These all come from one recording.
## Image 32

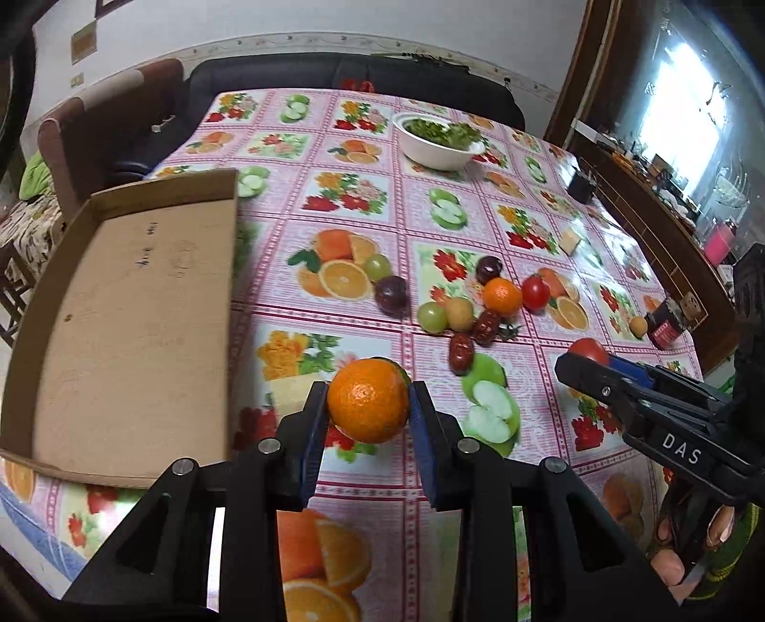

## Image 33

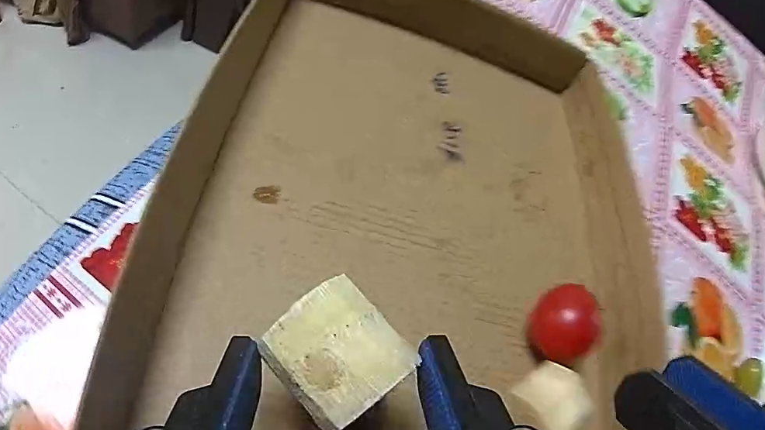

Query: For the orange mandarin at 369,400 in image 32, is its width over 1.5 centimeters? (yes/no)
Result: yes
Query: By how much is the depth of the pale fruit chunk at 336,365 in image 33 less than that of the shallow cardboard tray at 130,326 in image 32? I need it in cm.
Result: 6.8
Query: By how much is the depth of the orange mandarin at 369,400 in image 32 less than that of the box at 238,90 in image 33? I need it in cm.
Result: 10.8
